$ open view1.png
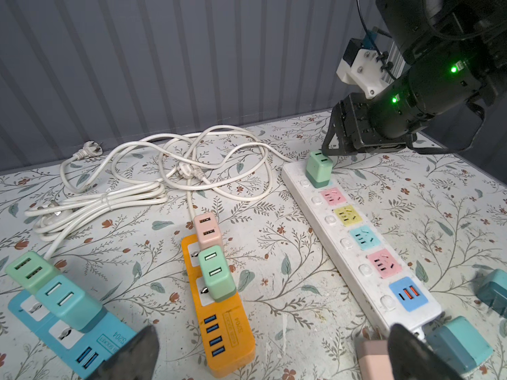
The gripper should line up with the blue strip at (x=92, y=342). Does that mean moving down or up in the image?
down
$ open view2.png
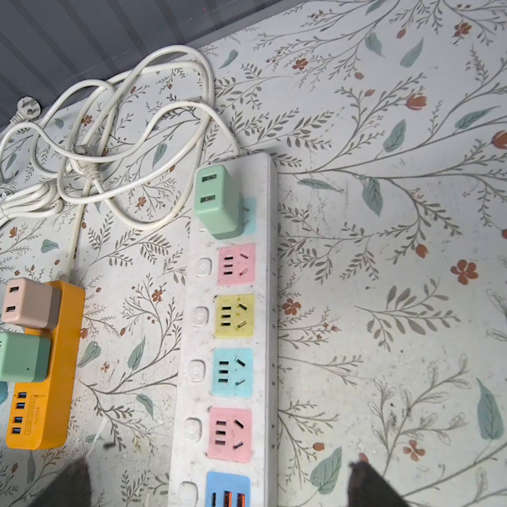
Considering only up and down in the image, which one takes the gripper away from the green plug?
down
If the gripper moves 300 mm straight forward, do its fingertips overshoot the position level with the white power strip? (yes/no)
Yes
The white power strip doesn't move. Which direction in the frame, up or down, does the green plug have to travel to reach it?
down
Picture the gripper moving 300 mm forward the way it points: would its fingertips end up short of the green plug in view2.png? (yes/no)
No
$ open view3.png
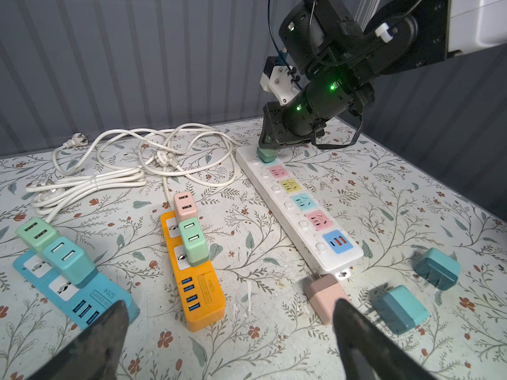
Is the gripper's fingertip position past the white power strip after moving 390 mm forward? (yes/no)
Yes
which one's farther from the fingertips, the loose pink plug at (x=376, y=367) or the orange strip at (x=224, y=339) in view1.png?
loose pink plug
